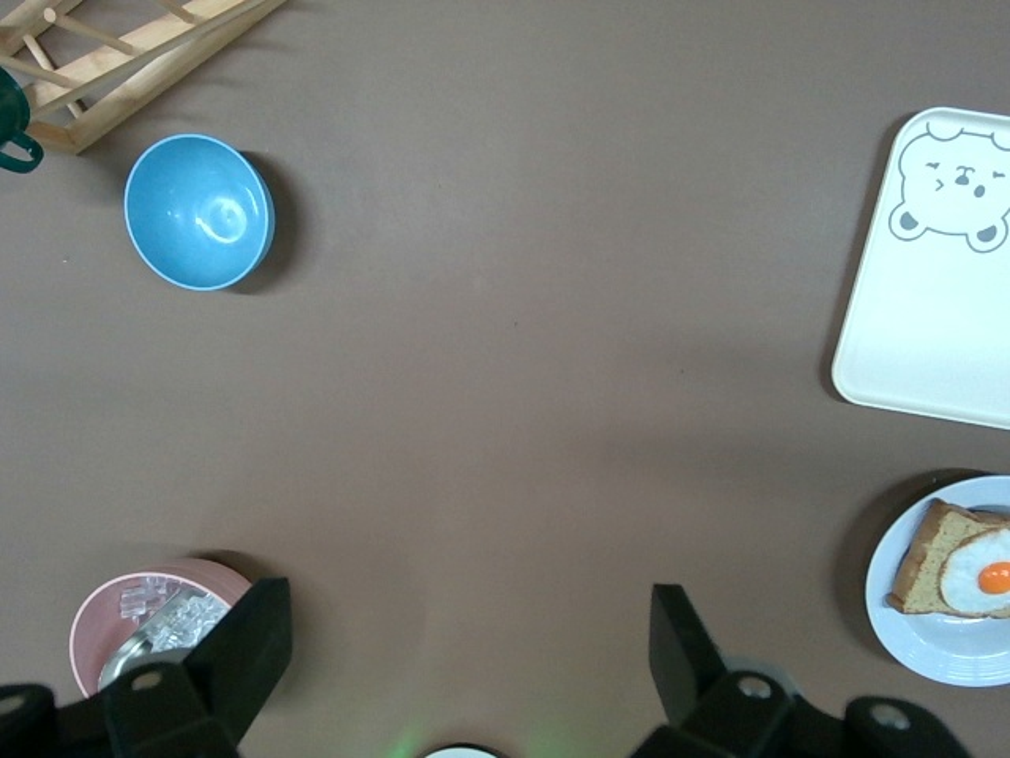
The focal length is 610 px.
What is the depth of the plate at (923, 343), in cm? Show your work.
True span ~ 27.2 cm
Edges: (920, 112), (920, 414)
Span in pixels = 414 - 112 = 302 px
Depth = focal length * true span / span in pixels = 610 * 27.2 / 302 = 54.9 cm
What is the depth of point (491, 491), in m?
0.630
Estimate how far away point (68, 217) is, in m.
0.604
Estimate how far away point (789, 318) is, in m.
0.575
